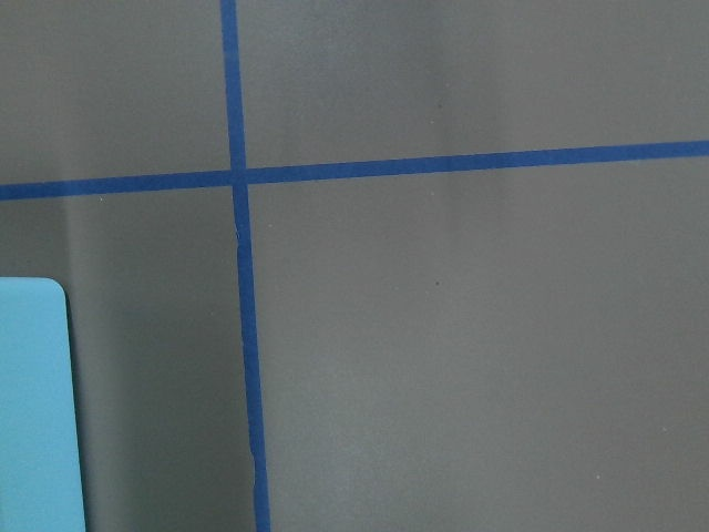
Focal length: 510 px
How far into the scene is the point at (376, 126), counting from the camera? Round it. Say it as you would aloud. thirty-four centimetres
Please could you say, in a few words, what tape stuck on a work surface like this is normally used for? Marking out areas or positions
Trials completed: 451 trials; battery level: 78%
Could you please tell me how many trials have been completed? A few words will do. 451 trials completed
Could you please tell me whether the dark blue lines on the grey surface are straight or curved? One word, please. Straight
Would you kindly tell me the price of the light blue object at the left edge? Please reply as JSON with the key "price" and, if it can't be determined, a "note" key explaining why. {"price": null, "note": "The price can't be told from the photo."}
